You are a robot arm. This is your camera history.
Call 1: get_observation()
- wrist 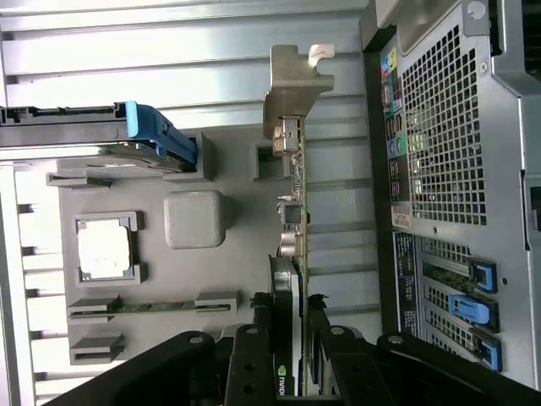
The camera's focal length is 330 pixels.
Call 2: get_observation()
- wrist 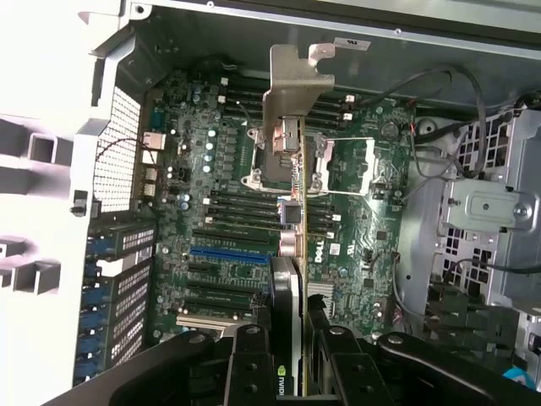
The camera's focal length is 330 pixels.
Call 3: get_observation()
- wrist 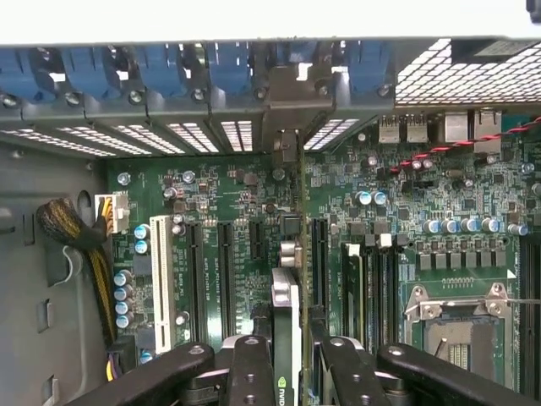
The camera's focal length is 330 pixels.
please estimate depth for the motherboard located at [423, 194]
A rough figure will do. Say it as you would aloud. twenty-two centimetres
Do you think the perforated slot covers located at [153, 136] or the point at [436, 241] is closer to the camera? the perforated slot covers located at [153, 136]
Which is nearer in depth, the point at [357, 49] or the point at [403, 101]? the point at [357, 49]
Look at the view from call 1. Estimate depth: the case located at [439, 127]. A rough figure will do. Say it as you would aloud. twenty-one centimetres
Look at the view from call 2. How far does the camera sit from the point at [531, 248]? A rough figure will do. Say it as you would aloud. thirty-two centimetres
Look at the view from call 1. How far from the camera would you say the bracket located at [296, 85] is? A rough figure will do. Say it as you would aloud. twelve centimetres
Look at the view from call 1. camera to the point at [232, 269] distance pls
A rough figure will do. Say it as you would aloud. thirty-one centimetres
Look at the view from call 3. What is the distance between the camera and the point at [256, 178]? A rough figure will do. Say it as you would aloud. twenty-two centimetres
